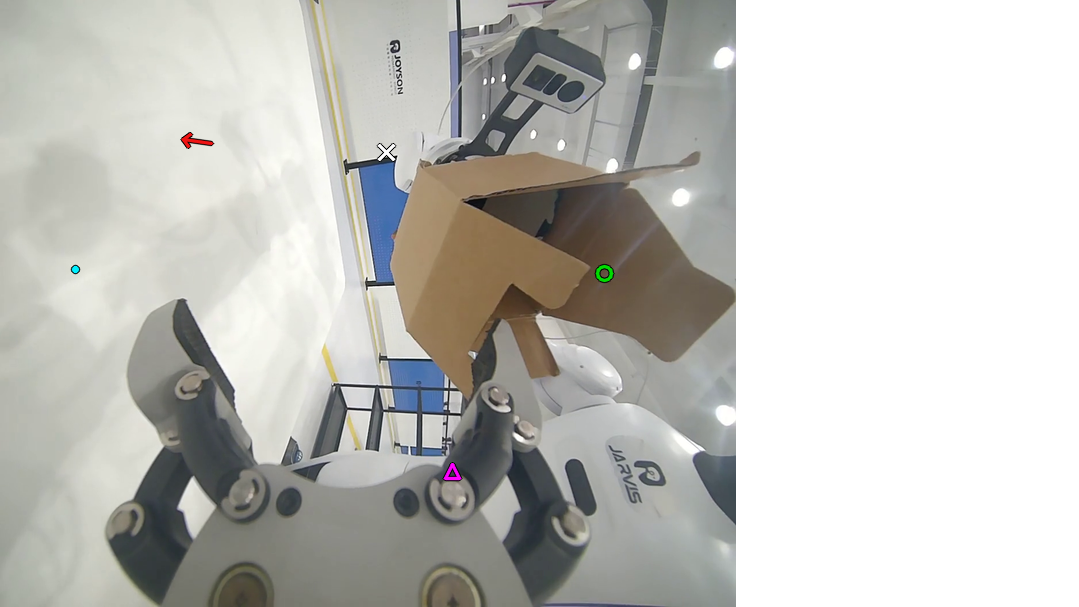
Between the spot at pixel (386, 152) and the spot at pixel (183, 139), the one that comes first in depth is the spot at pixel (183, 139).
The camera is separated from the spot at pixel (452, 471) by 2.4 in.
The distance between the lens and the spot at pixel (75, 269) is 5.8 in.
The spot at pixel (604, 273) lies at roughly 5.0 in from the camera.
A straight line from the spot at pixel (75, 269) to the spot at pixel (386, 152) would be 118.0 in long.
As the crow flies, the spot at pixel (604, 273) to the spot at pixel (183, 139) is 12.2 in.
